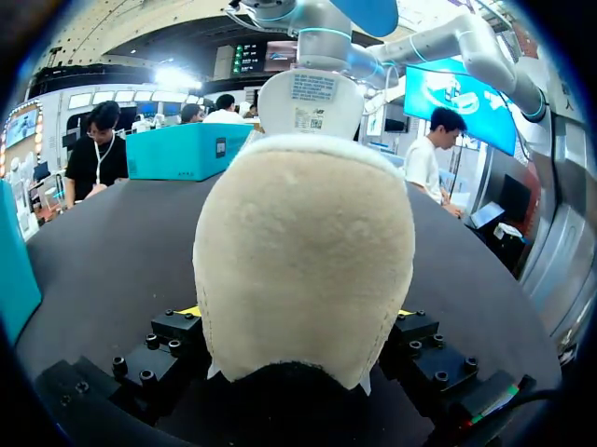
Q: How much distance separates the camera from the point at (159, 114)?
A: About 157.0 in
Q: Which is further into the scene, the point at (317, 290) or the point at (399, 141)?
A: The point at (399, 141)
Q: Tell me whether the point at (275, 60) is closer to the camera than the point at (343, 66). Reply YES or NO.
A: NO
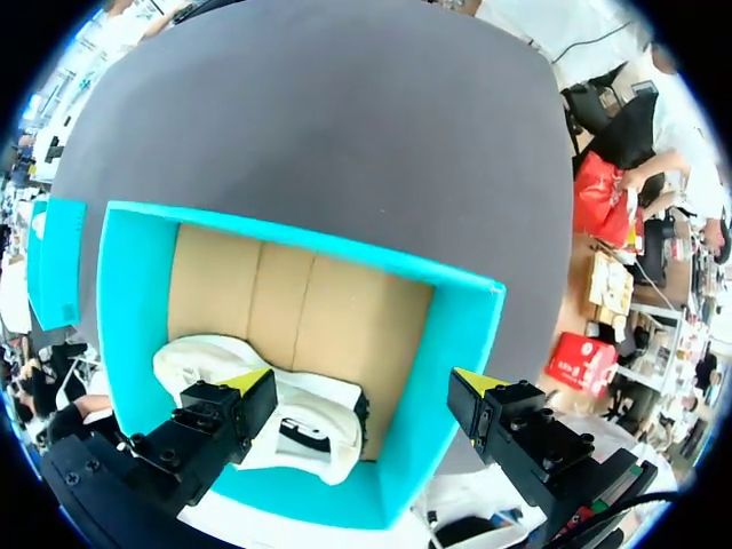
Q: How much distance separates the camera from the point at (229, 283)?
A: About 10.7 in
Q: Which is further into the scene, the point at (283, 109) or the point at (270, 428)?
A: The point at (283, 109)
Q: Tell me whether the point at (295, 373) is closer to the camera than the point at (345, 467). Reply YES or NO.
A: NO
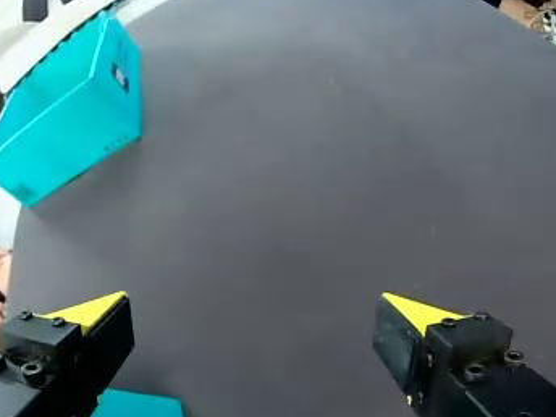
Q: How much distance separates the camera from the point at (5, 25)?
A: About 8.0 in
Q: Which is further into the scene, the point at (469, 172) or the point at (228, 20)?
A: The point at (228, 20)
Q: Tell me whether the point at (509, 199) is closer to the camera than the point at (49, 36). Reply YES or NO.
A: NO
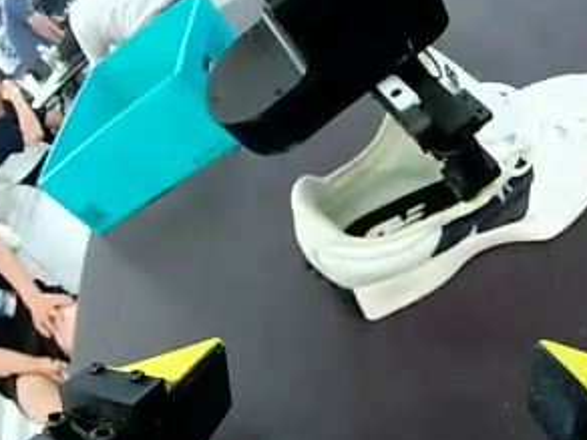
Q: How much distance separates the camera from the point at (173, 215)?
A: About 22.4 in
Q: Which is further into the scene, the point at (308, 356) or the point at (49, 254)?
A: The point at (49, 254)
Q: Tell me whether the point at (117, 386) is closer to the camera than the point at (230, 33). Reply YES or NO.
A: YES
